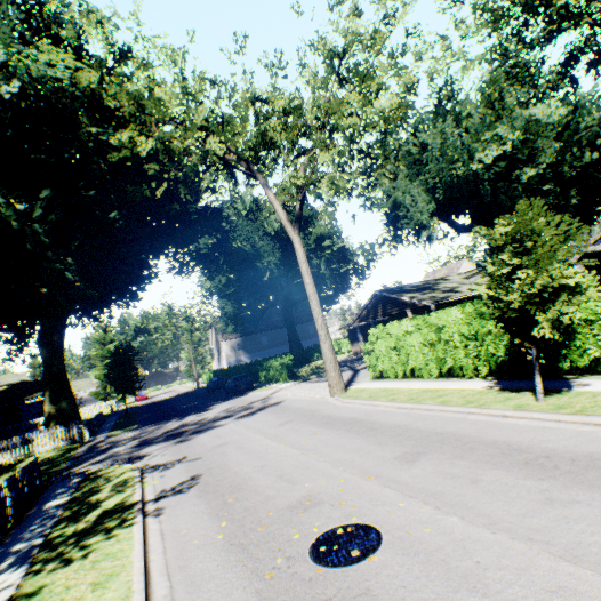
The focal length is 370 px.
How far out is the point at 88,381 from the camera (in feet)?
228

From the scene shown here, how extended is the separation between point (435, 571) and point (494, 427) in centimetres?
540

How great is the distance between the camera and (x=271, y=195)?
21695 millimetres

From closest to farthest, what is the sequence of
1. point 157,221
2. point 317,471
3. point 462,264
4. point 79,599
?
point 79,599 → point 317,471 → point 157,221 → point 462,264

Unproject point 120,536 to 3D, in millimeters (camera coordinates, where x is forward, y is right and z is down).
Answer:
(7737, -3785, 4939)

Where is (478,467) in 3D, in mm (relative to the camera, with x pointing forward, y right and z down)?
(7113, 3362, 3163)

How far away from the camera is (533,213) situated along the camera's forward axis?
9.06m

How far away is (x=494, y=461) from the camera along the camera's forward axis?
724cm

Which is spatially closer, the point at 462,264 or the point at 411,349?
the point at 411,349

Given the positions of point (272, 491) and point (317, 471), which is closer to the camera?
point (272, 491)

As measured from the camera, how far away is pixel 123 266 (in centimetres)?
2515

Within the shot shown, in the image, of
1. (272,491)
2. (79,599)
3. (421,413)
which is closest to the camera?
(79,599)

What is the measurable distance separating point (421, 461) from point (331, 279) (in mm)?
45813

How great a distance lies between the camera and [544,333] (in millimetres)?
9127

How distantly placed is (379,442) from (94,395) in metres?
65.8

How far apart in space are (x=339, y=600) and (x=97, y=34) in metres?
20.7

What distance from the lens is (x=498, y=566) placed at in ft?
14.6

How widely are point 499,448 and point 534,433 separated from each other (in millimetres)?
1010

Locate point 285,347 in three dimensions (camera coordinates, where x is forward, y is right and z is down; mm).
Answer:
(69681, -3003, 8900)

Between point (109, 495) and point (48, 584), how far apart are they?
4.82m

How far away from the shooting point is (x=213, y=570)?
19.1 feet

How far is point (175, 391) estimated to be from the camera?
72448mm
